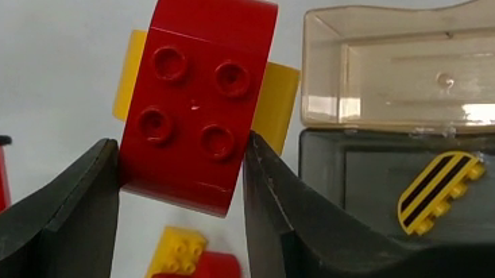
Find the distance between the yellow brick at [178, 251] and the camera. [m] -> Along the camera's viewing axis, the yellow brick at [178, 251] is 0.426 m out.
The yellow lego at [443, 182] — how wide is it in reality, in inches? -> A grasp on the yellow lego at [443, 182] requires a jaw opening of about 0.9 in.
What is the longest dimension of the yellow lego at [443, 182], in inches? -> The actual length of the yellow lego at [443, 182] is close to 2.4 in.
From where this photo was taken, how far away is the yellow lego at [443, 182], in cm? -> The distance from the camera to the yellow lego at [443, 182] is 32.7 cm.
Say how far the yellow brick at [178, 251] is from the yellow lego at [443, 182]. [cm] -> The yellow brick at [178, 251] and the yellow lego at [443, 182] are 20.8 cm apart.
